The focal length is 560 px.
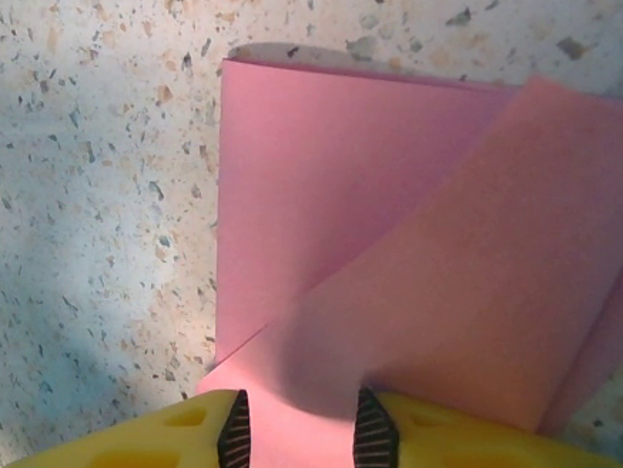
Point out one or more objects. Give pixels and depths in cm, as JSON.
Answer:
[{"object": "sheet", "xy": [412, 247], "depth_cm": 8.1}]

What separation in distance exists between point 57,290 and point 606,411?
126mm

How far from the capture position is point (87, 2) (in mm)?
109

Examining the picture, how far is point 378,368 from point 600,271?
37 mm

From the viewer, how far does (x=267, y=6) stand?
85 mm

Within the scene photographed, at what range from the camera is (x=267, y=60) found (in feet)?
0.289

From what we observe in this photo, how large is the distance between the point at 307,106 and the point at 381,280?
2.9 centimetres

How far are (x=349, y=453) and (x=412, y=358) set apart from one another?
2.5cm

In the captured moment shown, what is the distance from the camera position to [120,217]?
120mm

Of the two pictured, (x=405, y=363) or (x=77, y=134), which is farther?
(x=77, y=134)

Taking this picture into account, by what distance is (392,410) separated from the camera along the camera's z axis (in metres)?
0.081

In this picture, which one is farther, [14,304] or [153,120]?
[14,304]

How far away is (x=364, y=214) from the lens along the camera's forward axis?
3.34 inches

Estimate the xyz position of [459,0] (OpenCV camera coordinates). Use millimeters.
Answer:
(19, -29, 69)

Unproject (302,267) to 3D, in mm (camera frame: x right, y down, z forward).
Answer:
(-1, 6, 94)

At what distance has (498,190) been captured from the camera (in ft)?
0.238

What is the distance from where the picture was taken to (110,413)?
5.66 inches

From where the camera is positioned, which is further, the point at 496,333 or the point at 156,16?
the point at 156,16
